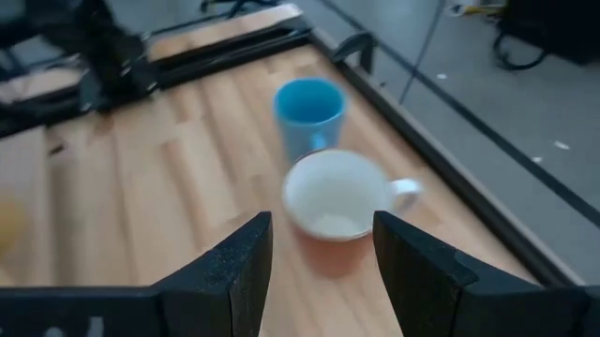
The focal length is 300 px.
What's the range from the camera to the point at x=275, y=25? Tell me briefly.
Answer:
Depth: 629 millimetres.
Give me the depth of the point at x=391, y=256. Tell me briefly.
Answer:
Approximately 90 millimetres.
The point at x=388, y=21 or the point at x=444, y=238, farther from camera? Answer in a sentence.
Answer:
It's the point at x=388, y=21.
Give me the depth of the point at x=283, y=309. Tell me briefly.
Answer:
312 millimetres or so.
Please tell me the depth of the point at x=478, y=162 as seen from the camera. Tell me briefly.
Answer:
About 1498 millimetres.
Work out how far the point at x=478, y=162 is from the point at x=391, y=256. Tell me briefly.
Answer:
Approximately 1649 millimetres.
